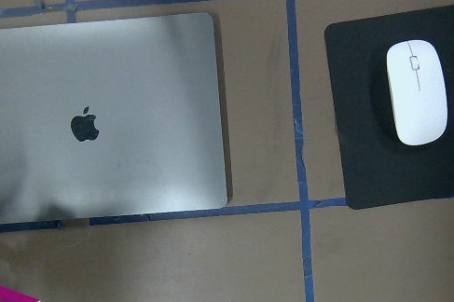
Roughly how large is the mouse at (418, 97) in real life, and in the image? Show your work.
True span ≈ 11.3 cm
Opposite edges: (410, 40), (425, 144)
Span in pixels = √((425 - 410)² + (144 - 40)²) = 105 px
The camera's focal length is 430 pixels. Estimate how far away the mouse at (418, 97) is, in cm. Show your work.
Distance from the camera = focal length · true span / span in pixels = 430 · 11.3 / 105 = 46.3 cm
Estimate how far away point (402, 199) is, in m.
0.501
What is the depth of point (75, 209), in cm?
49.5
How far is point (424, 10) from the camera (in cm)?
47.9
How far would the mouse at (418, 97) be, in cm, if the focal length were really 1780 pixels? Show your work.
Distance from the camera = focal length · true span / span in pixels = 1780 · 11.3 / 105 = 191.6 cm
